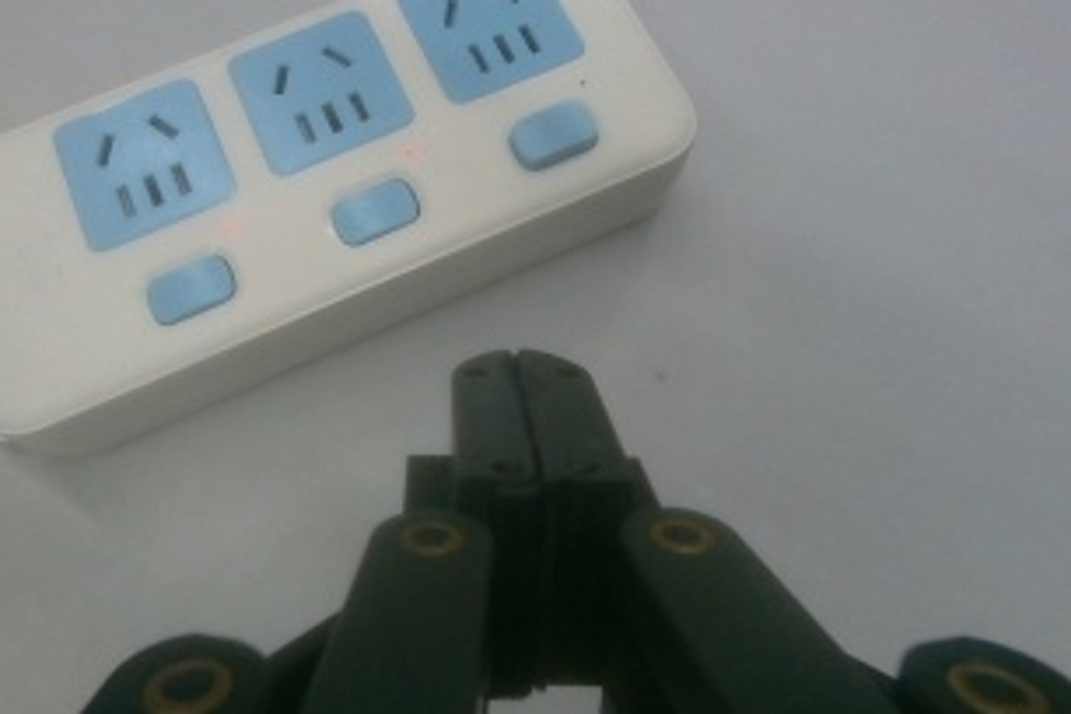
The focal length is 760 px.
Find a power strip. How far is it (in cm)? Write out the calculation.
Location: (309, 187)
Endpoints: (241, 38), (365, 335)
Apparent size = sqrt((365 - 241)^2 + (335 - 38)^2) = 322 px
True size ≈ 7.5 cm
Depth = focal length * true size / apparent size = 760 * 7.5 / 322 = 17.7 cm
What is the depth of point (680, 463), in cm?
17.5
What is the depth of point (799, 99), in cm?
20.0
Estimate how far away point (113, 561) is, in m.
0.173
